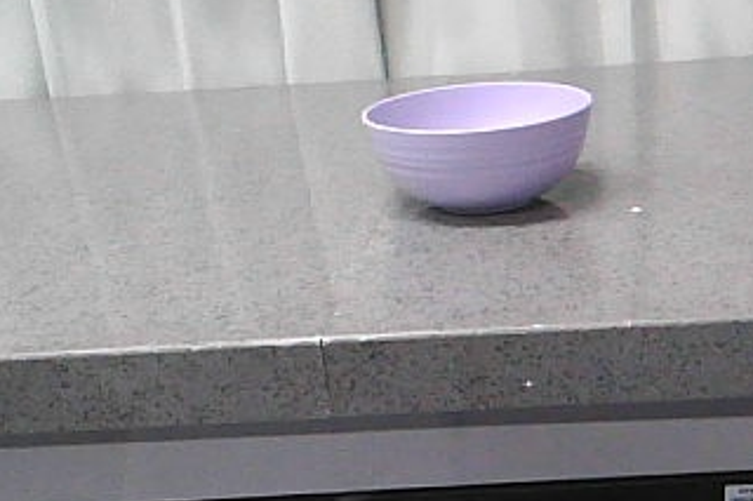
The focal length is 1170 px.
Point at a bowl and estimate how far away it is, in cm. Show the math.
Pixel: (471, 147)
Edges: (375, 148), (582, 148)
Apparent span = 582 - 375 = 207 px
Real span ≈ 11.4 cm
Distance from the camera = focal length × real span / apparent span = 1170 × 11.4 / 207 = 64.4 cm
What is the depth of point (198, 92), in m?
1.092
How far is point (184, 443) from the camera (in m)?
0.547
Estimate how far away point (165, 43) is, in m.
1.112
